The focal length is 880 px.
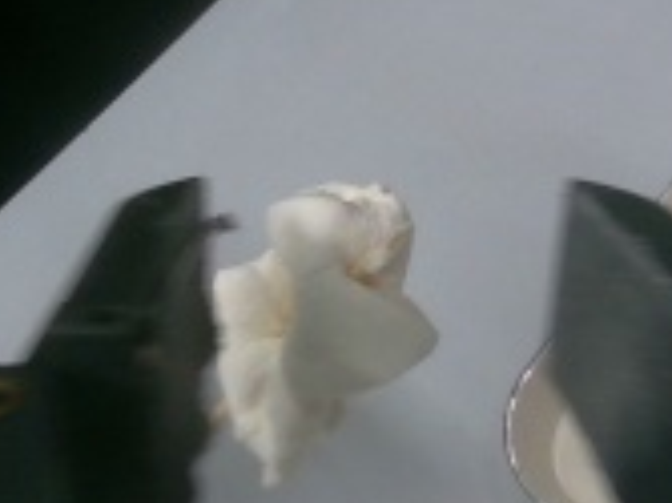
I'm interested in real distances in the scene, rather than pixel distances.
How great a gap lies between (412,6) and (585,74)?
0.11m

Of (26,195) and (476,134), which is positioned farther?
(26,195)

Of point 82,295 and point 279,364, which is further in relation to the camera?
point 279,364

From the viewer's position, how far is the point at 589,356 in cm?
9.7

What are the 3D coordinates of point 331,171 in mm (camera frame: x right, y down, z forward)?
(-2, -35, 374)

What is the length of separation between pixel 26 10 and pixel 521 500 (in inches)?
32.93

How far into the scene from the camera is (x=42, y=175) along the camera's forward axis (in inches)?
19.42

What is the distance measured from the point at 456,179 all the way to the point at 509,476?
0.12m

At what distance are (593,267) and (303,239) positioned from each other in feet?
0.11

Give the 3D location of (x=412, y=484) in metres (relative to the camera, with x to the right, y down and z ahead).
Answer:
(0.023, 0.071, 0.272)

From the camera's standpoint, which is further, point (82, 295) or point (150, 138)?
point (150, 138)

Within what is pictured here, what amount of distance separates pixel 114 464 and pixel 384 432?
0.22 metres

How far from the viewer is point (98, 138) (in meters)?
0.49

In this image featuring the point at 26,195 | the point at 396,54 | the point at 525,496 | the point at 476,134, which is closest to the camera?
the point at 525,496

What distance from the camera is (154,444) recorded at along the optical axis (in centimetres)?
7.8

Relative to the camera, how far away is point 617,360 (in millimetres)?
90

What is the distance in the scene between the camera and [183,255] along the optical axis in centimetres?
9.4

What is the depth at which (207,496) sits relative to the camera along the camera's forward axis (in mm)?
306

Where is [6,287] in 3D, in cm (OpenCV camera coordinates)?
(-16.9, 1.8, 44.1)

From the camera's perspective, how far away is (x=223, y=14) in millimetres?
501

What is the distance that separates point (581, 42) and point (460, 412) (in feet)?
0.53

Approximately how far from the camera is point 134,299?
0.08 m

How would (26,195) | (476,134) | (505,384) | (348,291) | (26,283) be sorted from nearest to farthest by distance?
1. (348,291)
2. (505,384)
3. (476,134)
4. (26,283)
5. (26,195)
